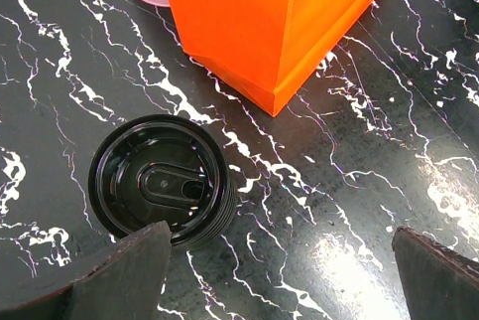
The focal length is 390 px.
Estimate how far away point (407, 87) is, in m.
0.38
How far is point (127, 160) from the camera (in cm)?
26.6
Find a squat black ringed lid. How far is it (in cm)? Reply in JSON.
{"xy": [159, 168], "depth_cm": 27.0}
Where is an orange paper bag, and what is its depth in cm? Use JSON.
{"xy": [262, 11], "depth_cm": 22.6}
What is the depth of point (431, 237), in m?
0.35
